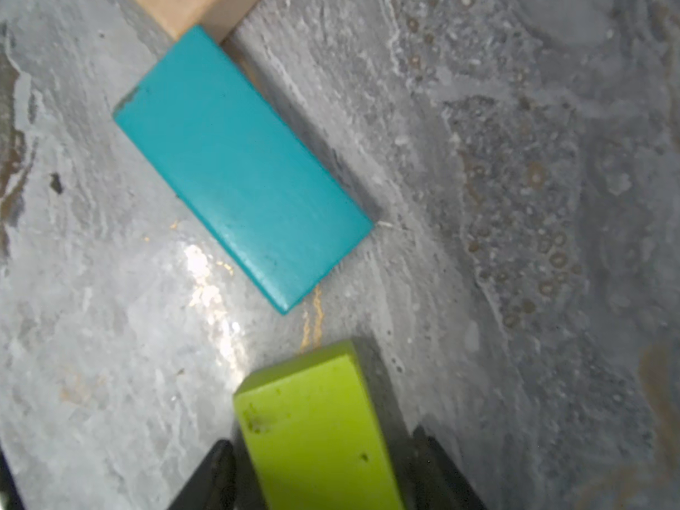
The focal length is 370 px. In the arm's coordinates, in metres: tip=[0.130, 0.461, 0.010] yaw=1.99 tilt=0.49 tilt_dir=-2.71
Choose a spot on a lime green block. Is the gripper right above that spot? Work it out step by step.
Lime green block: pixel (301, 403)
Going straight down, the gripper lands at: (330, 461)
Offset right in the image ≈ -0.006 m
Offset up in the image ≈ 0.019 m
Image right, in the arm's axes = (cos(yaw), sin(yaw)) = (cos(1.99), sin(1.99)) = (-0.407, 0.913)
Image up, in the arm's axes = (-sin(yaw), cos(yaw)) = (-0.913, -0.407)
Move = offset right × image right + offset up × image up = -0.006 × (-0.407, 0.913) + 0.019 × (-0.913, -0.407) = (-0.015, -0.013) m
Target = tip + move = (0.130, 0.461) + (-0.015, -0.013) = (0.115, 0.448) m
Distance to move = √((-0.015)² + (-0.013)²) = 0.01985 m
Lined up (within 0.02 m)? 0.01985 < 0.02, so yes
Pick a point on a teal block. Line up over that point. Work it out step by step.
Teal block: pixel (216, 140)
Going straight down, the gripper lands at: (330, 461)
Offset right in the image ≈ -0.027 m
Offset up in the image ≈ 0.073 m
Image right, in the arm's axes = (cos(yaw), sin(yaw)) = (cos(1.99), sin(1.99)) = (-0.407, 0.913)
Image up, in the arm's axes = (-sin(yaw), cos(yaw)) = (-0.913, -0.407)
Move = offset right × image right + offset up × image up = -0.027 × (-0.407, 0.913) + 0.073 × (-0.913, -0.407) = (-0.056, -0.054) m
Target = tip + move = (0.130, 0.461) + (-0.056, -0.054) = (0.074, 0.407) m
Distance to move = √((-0.056)² + (-0.054)²) = 0.078 m
Lined up to begin with (within 0.02 m)? 0.078 ≥ 0.02, so no
